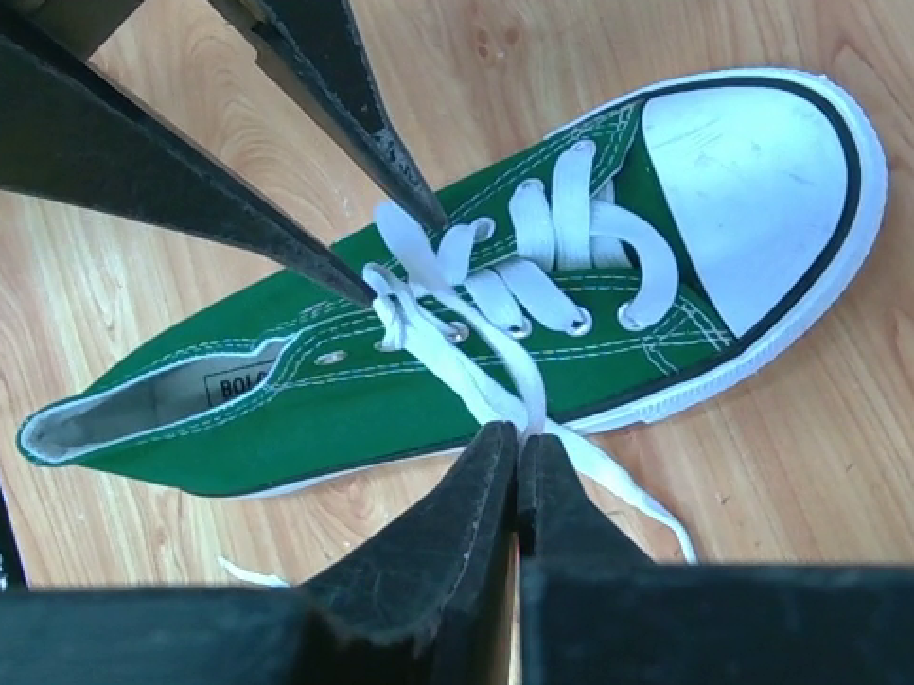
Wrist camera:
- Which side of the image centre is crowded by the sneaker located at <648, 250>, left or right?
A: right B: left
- A
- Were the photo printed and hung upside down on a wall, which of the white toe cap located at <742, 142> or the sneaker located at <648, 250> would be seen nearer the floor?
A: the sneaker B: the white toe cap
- B
